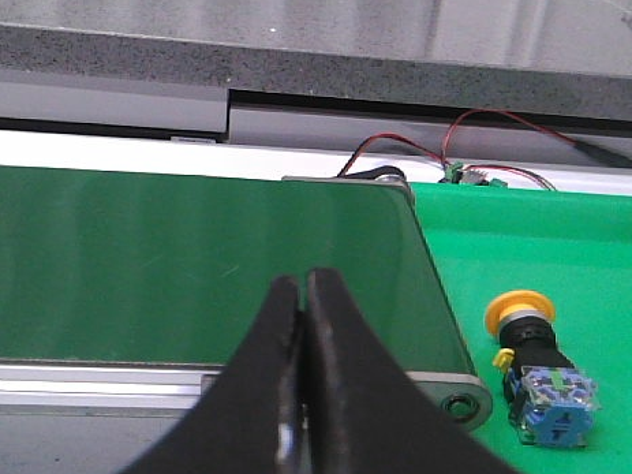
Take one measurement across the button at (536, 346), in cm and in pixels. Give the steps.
Actual span ≈ 8.0 cm
Opposite edges: (521, 290), (564, 448)
Span in pixels = √((564 − 521)² + (448 − 290)²) = 164 px
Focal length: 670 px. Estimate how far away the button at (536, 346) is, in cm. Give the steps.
Depth = focal length × actual span ÷ span in pixels = 670 × 8.0 ÷ 164 = 32.7 cm
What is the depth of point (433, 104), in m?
0.550
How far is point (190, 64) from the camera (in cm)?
53.0
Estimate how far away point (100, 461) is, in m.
0.281
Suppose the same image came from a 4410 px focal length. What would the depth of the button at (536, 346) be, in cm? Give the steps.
Depth = focal length × actual span ÷ span in pixels = 4410 × 8.0 ÷ 164 = 215.1 cm
